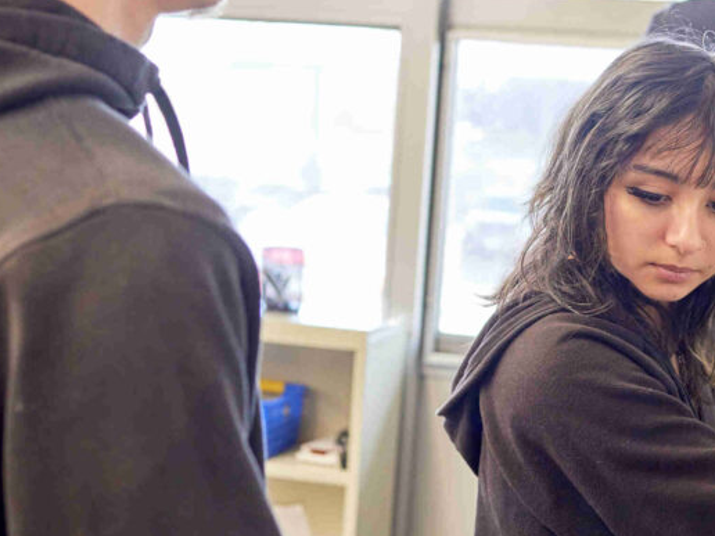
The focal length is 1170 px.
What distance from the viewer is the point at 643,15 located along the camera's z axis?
297 cm

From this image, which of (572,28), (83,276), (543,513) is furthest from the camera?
(572,28)

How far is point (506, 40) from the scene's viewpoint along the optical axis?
3.11 m

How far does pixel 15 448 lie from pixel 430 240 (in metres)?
2.66

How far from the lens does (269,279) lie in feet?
10.2

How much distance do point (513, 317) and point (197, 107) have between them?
2.42 meters

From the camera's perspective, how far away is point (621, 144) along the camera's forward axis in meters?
1.10

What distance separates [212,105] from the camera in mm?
3380

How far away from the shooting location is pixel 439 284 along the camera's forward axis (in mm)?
3220

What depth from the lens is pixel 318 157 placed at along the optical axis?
3308 millimetres

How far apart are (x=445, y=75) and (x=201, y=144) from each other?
0.75 meters

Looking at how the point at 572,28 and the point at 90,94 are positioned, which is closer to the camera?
the point at 90,94

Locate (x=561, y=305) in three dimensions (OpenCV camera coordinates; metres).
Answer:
(0.19, 0.03, 1.06)

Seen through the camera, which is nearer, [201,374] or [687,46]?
[201,374]

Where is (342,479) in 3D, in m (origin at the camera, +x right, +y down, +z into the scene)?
(-0.03, 0.52, 2.87)

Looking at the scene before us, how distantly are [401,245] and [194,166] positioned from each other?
0.64m

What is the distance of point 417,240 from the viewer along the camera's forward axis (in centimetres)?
310

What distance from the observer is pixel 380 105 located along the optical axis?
10.6ft

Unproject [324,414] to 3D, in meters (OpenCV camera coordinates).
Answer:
(-0.09, 0.40, 3.20)

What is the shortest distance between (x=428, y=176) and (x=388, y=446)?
73 centimetres

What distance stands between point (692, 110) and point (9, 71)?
70 centimetres

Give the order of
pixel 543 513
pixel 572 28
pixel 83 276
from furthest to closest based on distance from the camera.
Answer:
1. pixel 572 28
2. pixel 543 513
3. pixel 83 276
